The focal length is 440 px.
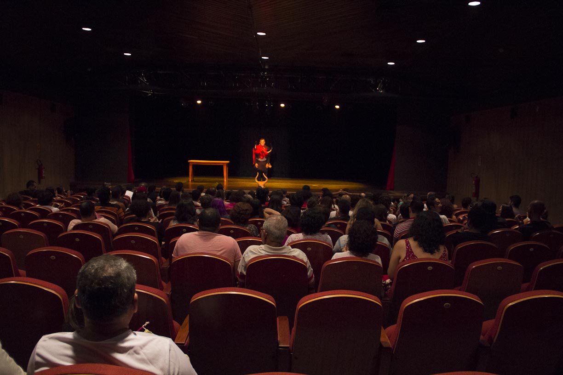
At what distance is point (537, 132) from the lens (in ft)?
35.8

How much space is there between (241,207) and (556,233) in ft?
11.2

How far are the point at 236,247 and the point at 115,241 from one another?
112 cm

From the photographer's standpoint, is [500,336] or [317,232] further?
[317,232]

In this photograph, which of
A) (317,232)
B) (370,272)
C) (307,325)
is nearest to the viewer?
(307,325)

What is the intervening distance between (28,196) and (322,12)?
6.69 m

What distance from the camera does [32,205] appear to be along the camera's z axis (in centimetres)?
694

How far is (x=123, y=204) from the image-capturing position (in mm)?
7172

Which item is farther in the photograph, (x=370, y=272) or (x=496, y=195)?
(x=496, y=195)

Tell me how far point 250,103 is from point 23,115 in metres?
7.52

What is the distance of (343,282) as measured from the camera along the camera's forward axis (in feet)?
9.57

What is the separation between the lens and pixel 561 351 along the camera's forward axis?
2.19 m

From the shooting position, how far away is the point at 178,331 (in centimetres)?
242

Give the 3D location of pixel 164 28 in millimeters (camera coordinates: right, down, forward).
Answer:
(-2323, -3163, 8648)

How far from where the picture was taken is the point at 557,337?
7.06 feet

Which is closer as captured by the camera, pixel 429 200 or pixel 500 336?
pixel 500 336

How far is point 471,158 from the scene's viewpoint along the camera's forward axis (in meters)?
14.2

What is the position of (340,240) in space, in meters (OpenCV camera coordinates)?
(0.53, 0.48, 3.92)

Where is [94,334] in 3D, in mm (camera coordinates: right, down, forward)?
(-631, 496, 1472)

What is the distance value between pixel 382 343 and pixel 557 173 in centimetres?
990

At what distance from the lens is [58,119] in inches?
567

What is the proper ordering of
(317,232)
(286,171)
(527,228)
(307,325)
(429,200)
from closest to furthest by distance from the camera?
(307,325)
(317,232)
(527,228)
(429,200)
(286,171)

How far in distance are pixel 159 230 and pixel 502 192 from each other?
1073cm
